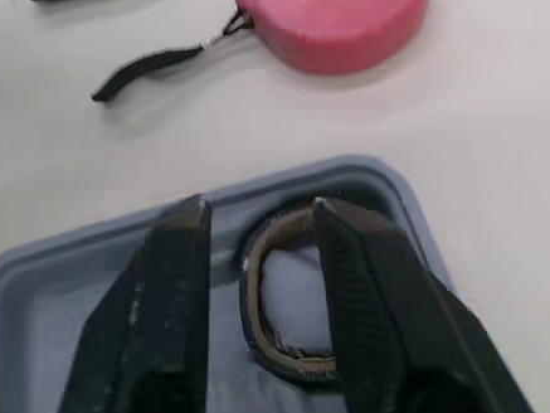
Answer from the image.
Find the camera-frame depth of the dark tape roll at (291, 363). 12.0 centimetres
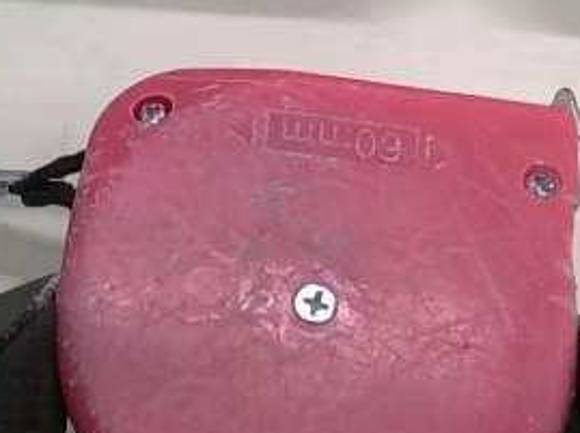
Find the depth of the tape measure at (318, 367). 8.5 centimetres
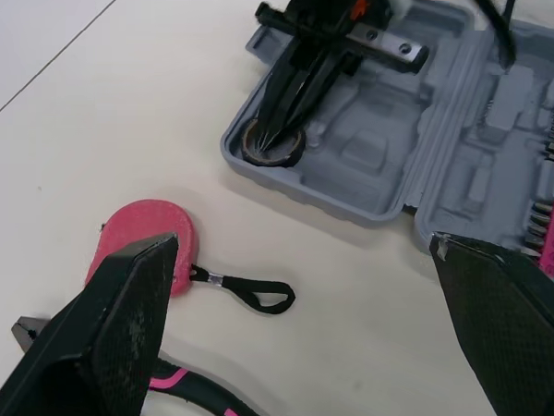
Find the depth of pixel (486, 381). 7.7 centimetres
